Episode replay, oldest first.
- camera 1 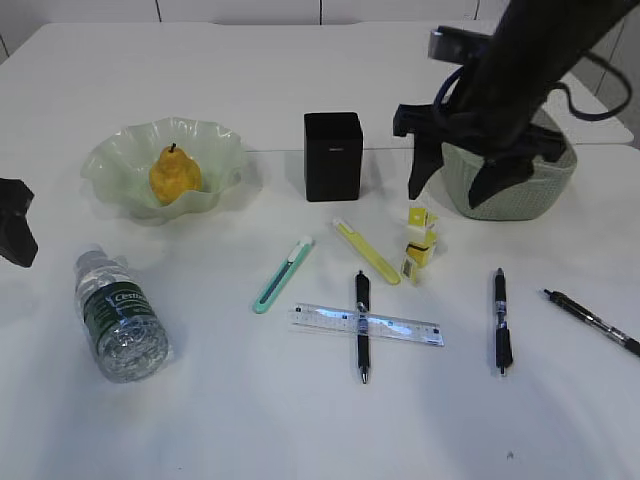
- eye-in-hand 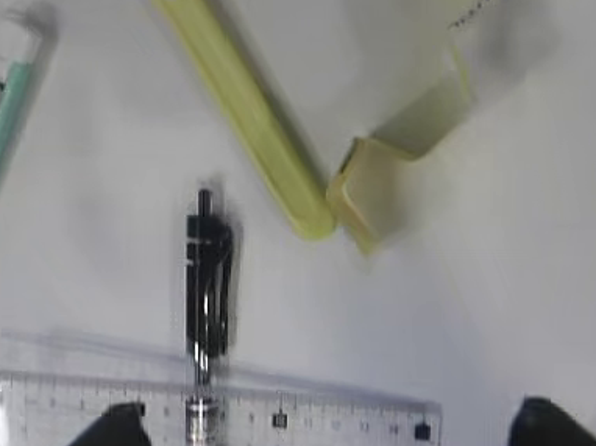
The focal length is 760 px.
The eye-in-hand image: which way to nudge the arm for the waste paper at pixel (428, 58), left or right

right

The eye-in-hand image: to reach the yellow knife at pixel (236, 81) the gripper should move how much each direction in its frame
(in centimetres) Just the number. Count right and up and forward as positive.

[-2.5, 2.3, 15.7]

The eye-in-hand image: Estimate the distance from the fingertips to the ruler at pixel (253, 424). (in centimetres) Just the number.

15.7

